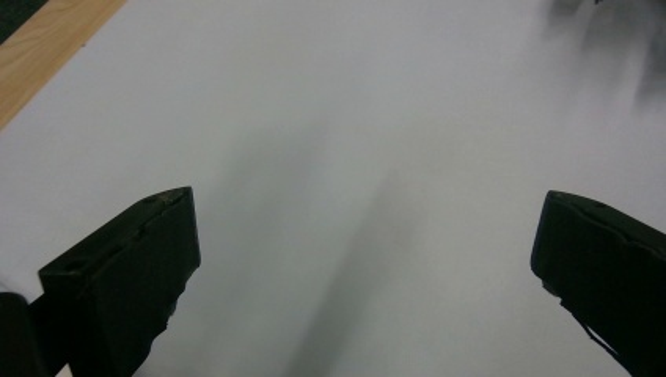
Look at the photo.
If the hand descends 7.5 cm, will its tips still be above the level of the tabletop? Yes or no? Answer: Yes.
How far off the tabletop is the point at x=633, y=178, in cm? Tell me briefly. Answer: It's 0.0 cm up.
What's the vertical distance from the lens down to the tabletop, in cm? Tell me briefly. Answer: The camera is at 21.7 cm.
